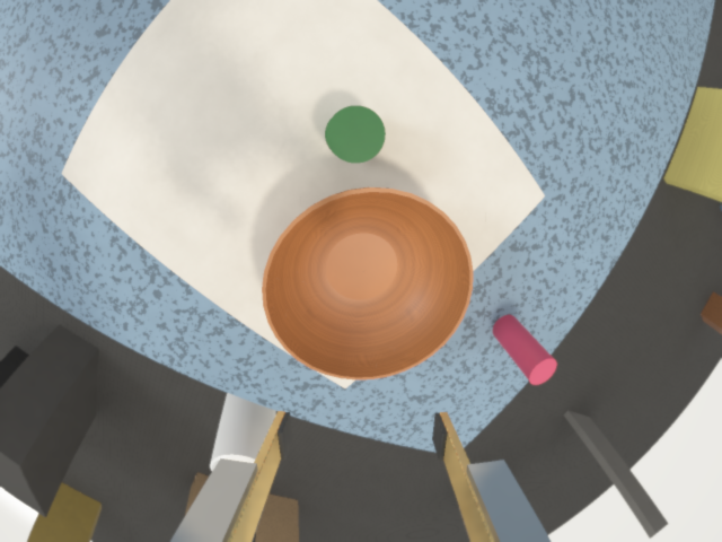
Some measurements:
**Question:** Can you tell how far the bowl @ (x=367, y=283) is from the camera (cm)?
**Answer:** about 31.3 centimetres

**Question:** At what distance from the camera does point (x=155, y=401) appear (cm)?
**Answer:** about 115.4 centimetres

**Question:** camera to the cylinder @ (x=355, y=133) distance pls
I need it in cm.
**Answer:** about 22.0 centimetres

